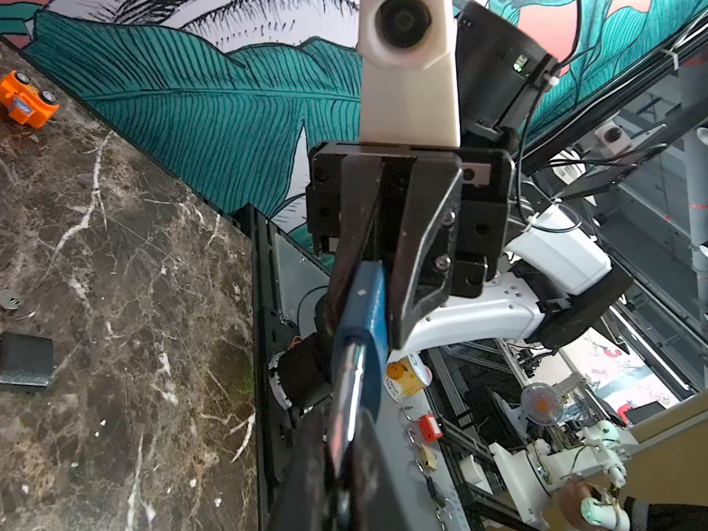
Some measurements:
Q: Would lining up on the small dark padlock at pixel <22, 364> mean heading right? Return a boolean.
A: false
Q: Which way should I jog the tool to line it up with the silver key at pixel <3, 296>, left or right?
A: left
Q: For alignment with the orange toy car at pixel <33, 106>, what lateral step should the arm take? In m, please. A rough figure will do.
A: 0.27m to the left
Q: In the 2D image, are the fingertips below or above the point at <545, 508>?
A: above
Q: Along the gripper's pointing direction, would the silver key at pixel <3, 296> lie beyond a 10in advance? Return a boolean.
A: false
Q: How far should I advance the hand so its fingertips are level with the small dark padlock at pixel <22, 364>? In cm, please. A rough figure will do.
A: approximately 11cm
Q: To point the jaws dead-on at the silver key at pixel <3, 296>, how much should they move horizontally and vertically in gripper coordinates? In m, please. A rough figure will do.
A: 0.22m to the left and 0.07m down
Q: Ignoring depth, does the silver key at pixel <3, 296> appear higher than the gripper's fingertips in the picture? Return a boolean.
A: true
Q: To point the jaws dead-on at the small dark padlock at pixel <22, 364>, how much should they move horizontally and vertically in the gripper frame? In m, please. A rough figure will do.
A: 0.19m to the left and 0.09m down
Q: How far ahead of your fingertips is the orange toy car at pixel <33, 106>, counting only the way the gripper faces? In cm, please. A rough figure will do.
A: approximately 29cm
